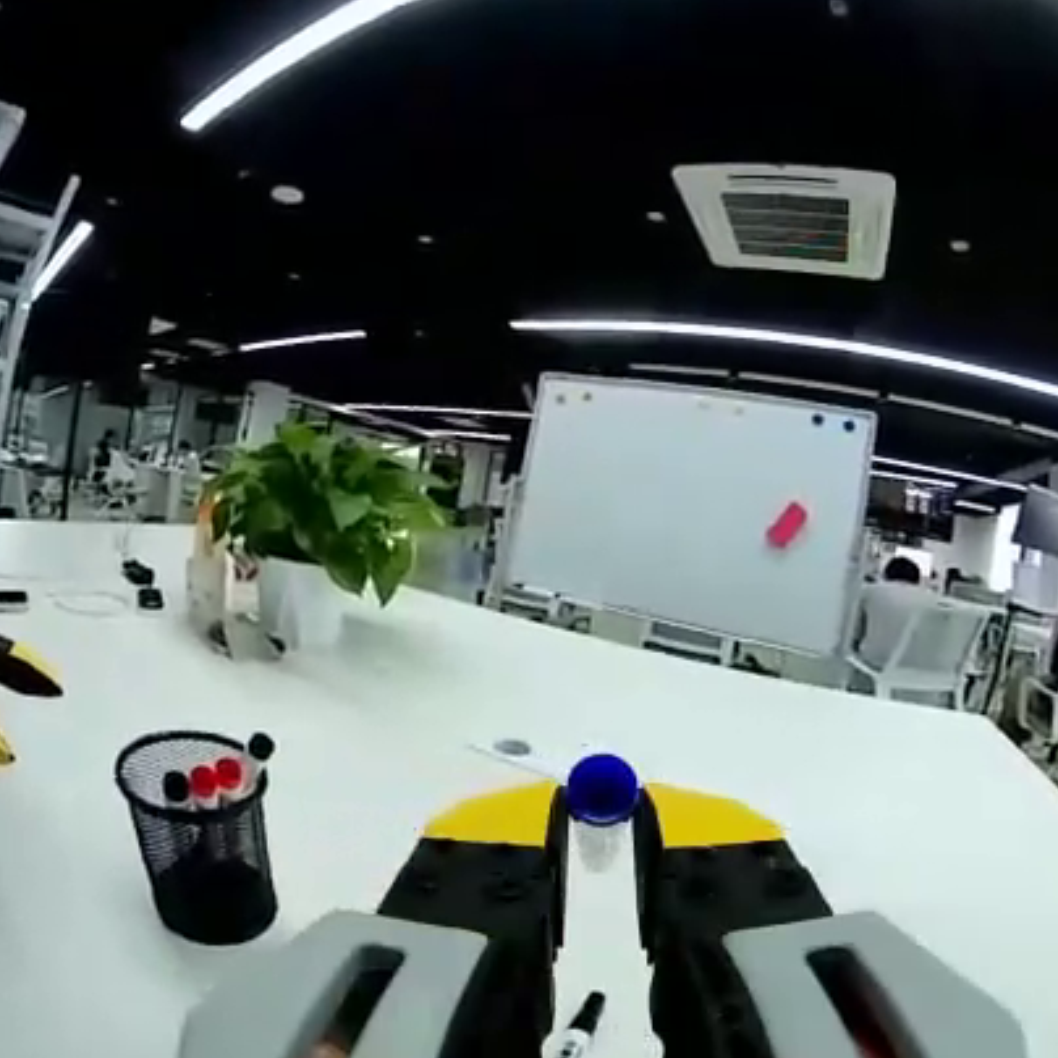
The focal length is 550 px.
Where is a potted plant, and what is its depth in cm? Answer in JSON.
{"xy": [315, 506], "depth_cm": 69.4}
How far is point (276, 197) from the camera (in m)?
2.76
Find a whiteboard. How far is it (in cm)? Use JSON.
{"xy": [658, 485], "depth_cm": 143.6}
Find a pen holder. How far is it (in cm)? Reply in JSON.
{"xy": [205, 855], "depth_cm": 19.3}
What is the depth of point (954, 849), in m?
0.39
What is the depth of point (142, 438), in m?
4.19
